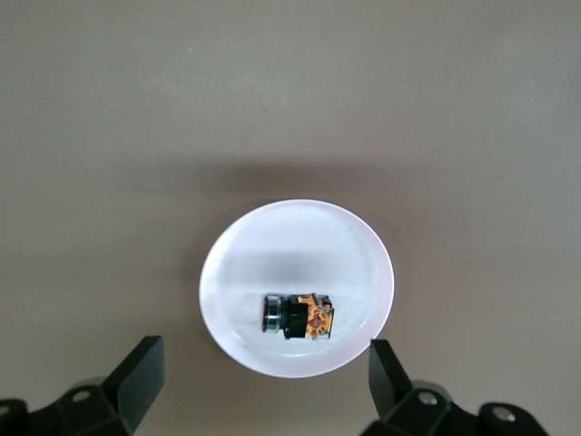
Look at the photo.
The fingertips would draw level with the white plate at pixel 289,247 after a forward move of 178 mm.
